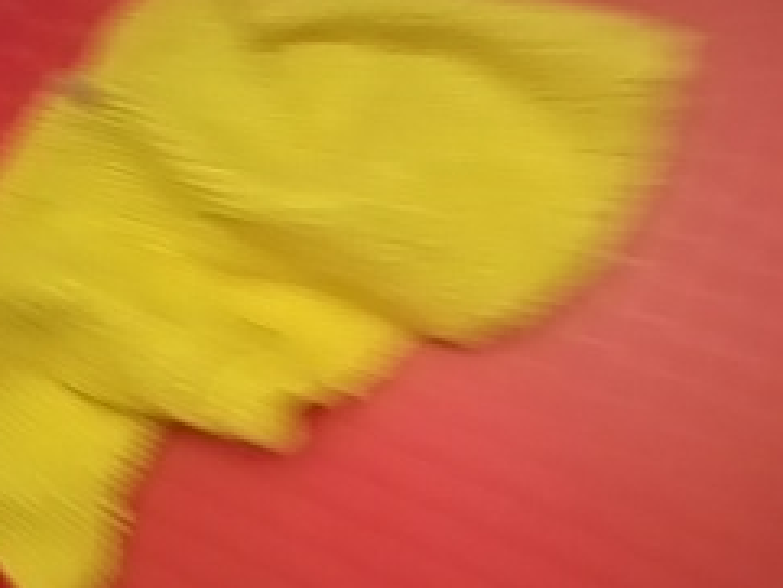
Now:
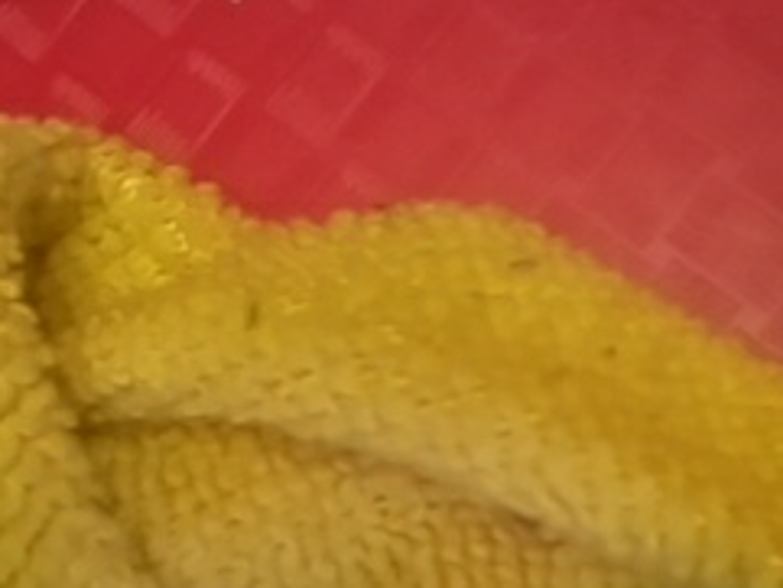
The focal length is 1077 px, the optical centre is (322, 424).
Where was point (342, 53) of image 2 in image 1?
out of view
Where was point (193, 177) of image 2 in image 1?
out of view
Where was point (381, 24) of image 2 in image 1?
out of view
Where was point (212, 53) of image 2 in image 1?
out of view
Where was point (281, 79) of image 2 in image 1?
out of view
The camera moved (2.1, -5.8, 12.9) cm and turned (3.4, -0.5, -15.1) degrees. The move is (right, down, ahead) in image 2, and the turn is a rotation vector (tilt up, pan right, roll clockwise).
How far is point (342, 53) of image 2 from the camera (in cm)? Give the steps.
In image 1: out of view, so can't triangulate
Depth ≈ 8.5 cm
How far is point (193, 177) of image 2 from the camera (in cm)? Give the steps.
In image 1: out of view, so can't triangulate
Depth ≈ 8.7 cm
